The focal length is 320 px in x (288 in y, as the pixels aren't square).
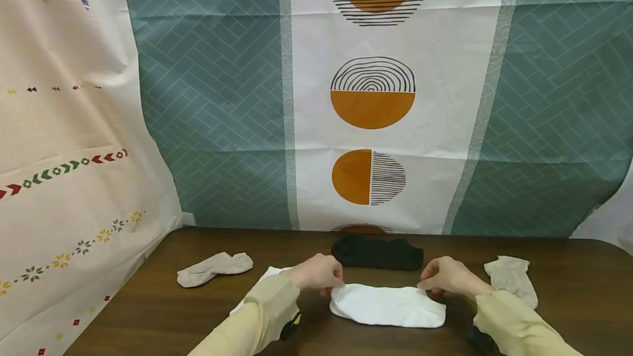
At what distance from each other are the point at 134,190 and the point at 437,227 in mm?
658

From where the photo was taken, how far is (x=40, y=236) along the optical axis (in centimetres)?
48.9

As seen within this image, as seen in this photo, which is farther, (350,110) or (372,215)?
(372,215)

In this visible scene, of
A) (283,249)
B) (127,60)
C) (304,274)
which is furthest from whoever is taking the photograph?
(283,249)

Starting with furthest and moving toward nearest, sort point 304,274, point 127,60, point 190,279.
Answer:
point 190,279 → point 127,60 → point 304,274

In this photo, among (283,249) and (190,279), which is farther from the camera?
(283,249)

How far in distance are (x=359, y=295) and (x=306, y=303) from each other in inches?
3.65

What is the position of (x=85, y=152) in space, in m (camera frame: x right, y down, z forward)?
(-0.410, -0.049, 0.546)

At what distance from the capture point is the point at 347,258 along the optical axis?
66.8 centimetres

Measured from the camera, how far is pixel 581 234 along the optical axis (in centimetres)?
70.9

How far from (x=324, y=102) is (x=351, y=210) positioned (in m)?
0.27

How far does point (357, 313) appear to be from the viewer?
53.3 centimetres

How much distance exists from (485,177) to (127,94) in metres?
0.68

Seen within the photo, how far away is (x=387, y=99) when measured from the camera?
1.891 feet

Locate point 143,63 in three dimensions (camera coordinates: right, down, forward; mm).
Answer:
(-305, -223, 536)

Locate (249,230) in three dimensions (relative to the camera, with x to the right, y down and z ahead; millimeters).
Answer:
(-168, 147, 799)

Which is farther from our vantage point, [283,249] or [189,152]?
[283,249]

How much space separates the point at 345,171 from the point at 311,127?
126 mm

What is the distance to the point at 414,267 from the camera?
63.4 centimetres

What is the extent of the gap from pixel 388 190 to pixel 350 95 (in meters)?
0.24

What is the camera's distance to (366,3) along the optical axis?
51.5 cm

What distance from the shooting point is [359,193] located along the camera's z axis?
68.4 centimetres

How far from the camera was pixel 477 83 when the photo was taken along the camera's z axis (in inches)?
20.58
